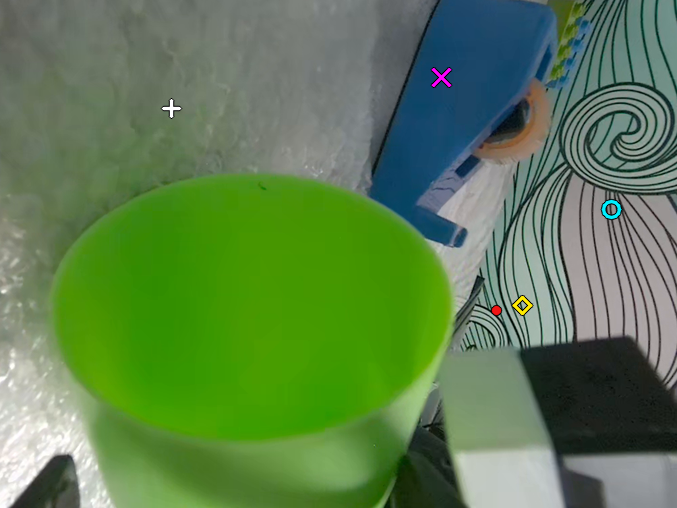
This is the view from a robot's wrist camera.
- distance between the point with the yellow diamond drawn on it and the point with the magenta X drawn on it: 57.4 centimetres
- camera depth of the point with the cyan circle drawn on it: 64.3 centimetres
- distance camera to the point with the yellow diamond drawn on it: 73.3 centimetres
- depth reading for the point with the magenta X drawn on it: 21.5 centimetres
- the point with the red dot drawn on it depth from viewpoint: 75.2 centimetres
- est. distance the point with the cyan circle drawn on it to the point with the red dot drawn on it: 19.5 centimetres
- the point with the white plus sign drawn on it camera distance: 11.1 centimetres
